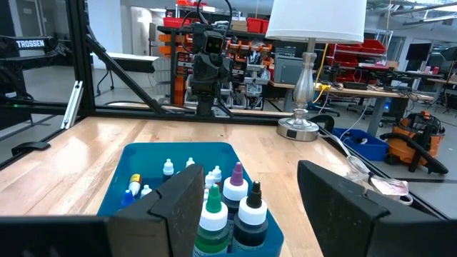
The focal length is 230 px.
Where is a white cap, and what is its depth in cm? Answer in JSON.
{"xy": [253, 216], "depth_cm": 21.4}
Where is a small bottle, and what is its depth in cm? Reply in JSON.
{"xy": [136, 178], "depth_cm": 36.5}
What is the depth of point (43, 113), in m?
0.73
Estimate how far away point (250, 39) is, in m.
2.18
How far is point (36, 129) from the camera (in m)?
3.01
